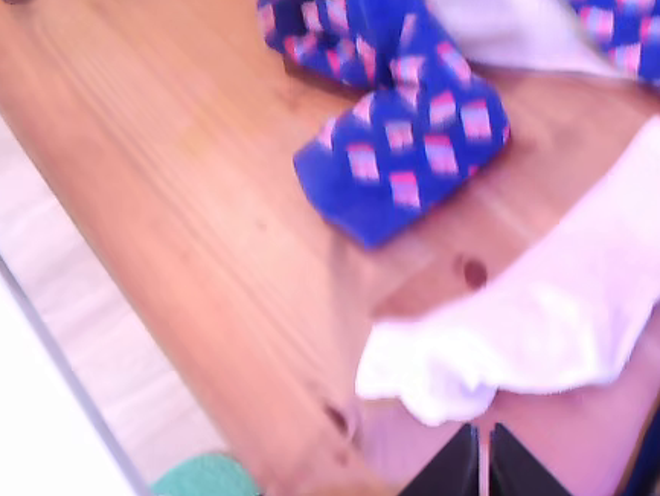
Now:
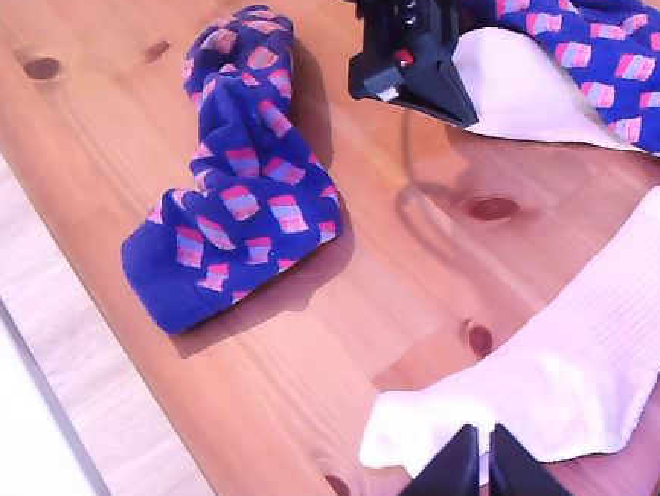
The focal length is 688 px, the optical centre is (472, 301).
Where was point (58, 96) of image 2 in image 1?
[36, 23]
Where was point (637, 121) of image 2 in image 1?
[637, 48]
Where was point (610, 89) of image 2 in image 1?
[609, 14]
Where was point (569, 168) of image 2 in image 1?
[565, 98]
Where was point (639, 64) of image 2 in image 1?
out of view
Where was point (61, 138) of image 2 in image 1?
[41, 67]
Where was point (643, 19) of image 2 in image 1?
out of view
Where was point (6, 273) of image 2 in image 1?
out of view
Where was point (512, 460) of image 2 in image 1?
on the gripper
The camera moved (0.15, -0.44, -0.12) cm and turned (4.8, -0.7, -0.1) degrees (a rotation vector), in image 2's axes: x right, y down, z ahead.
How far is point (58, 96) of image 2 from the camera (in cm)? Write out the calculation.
Same point in image 1: (36, 23)
Lens distortion: small
Corrected for the turn = (36, 23) rotated by (-4.8, 0.7, 0.1) degrees = (61, 89)
Shift in y = 89 - 96 = -7 px, too small to triangulate
Depth by eye ≈ 47.8 cm
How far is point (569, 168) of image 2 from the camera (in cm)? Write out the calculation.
Same point in image 1: (565, 98)
Lens distortion: small
Corrected for the turn = (565, 98) rotated by (-4.8, 0.7, 0.1) degrees = (572, 159)
Shift in y = 159 - 168 = -9 px, too small to triangulate
Depth by eye ≈ 40.0 cm
